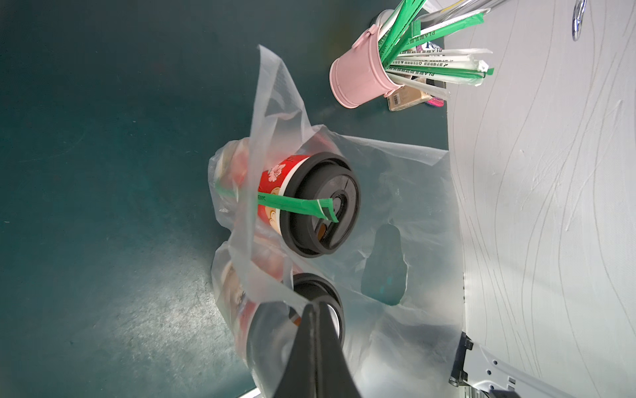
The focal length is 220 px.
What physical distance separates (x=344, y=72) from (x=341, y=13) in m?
0.134

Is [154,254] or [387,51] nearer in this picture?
[154,254]

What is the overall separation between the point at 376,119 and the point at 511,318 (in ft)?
2.019

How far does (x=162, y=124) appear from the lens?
0.267 m

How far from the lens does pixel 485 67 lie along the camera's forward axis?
29.6 cm

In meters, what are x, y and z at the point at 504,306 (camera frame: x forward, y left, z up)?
(0.603, -0.516, -0.288)

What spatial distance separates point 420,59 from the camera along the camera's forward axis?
33.5cm

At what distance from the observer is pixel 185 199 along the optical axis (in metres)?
0.280

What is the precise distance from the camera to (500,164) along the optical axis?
1.942 ft

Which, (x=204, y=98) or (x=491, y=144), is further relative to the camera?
(x=491, y=144)

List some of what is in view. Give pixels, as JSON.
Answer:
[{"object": "green straw", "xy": [295, 206]}]

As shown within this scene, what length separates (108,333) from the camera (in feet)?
0.783

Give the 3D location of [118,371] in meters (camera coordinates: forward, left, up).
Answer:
(0.242, 0.215, -0.182)

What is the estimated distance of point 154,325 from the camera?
0.854 ft

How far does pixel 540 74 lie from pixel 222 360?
32.93 inches

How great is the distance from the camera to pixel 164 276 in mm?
267

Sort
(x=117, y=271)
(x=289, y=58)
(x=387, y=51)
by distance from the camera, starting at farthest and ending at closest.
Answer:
(x=289, y=58), (x=387, y=51), (x=117, y=271)

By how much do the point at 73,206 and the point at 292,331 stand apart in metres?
0.253
